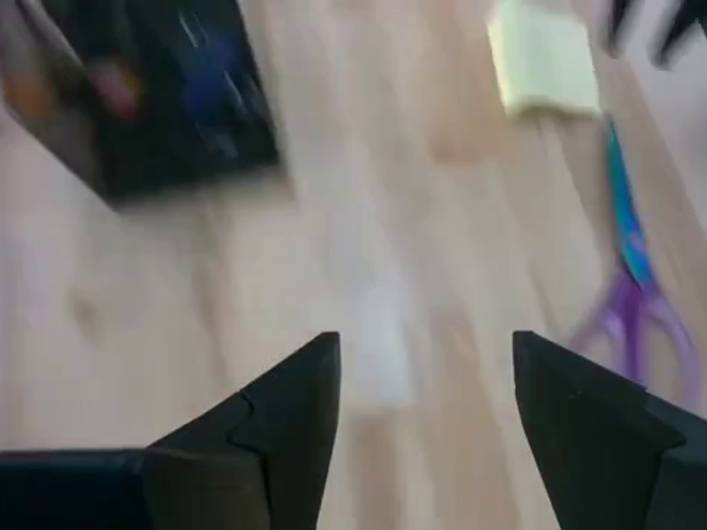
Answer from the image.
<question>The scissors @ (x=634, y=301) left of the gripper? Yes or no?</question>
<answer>no</answer>
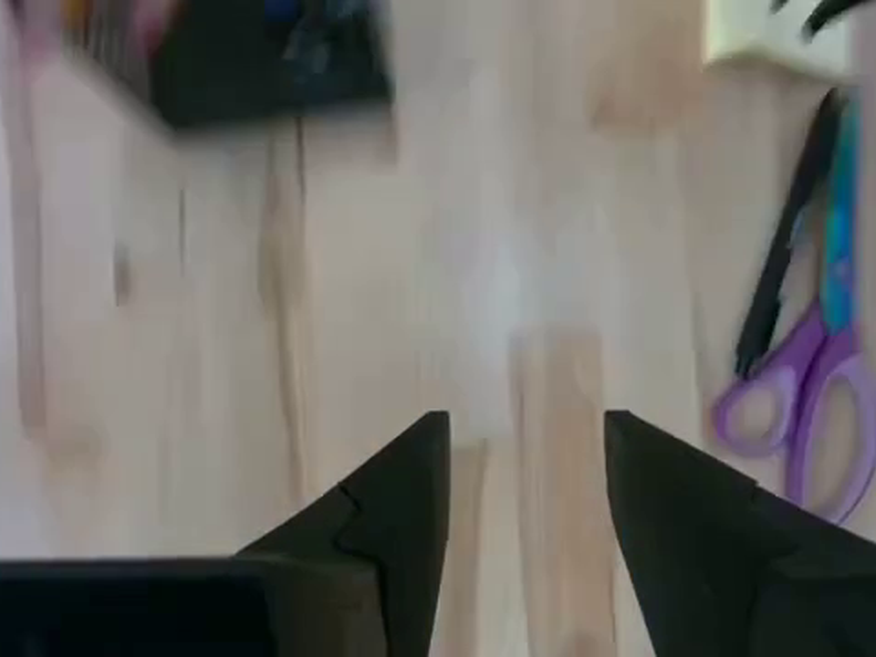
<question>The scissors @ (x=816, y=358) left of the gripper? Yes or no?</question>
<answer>no</answer>
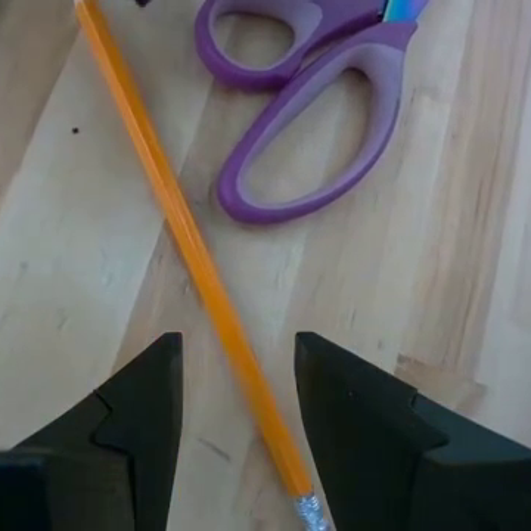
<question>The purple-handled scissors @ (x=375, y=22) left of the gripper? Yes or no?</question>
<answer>no</answer>
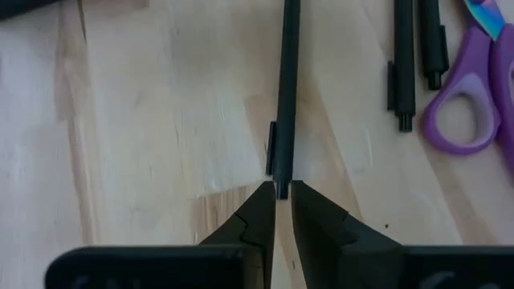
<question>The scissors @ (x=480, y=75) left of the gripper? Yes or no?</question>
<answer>no</answer>
